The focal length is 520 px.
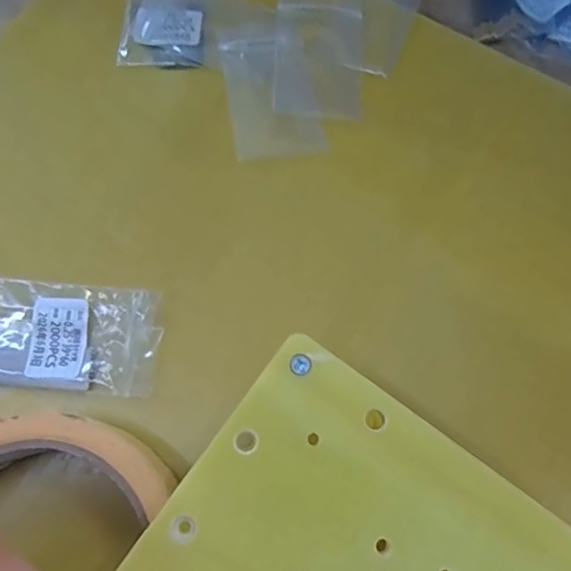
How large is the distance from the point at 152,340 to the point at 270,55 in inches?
5.29

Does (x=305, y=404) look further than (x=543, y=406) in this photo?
No

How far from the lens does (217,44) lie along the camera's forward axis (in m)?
0.23

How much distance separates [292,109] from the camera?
223 millimetres

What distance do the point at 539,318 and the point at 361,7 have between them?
0.16 meters

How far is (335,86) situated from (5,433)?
185 mm

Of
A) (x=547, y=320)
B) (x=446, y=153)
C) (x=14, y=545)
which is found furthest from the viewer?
(x=446, y=153)

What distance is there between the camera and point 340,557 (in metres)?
0.12

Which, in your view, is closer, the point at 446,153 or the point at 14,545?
the point at 14,545

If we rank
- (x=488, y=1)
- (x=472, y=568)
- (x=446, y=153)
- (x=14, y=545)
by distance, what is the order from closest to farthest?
(x=472, y=568) < (x=14, y=545) < (x=446, y=153) < (x=488, y=1)

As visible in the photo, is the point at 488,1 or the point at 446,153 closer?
the point at 446,153

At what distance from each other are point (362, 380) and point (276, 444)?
0.03 metres

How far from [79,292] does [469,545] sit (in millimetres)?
155

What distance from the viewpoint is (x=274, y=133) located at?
0.22 meters

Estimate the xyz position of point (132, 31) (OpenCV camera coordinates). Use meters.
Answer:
(-0.070, -0.116, 0.240)

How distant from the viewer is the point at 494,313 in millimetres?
198

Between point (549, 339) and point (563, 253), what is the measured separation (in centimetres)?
3.8

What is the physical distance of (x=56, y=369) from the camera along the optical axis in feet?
0.62

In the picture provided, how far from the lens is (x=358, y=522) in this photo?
0.408 ft

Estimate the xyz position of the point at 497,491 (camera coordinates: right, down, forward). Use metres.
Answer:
(0.053, 0.051, 0.129)

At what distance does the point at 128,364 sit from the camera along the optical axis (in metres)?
0.19

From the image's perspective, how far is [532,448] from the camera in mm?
182

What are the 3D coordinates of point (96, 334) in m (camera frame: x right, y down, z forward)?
(-0.070, 0.018, 0.193)
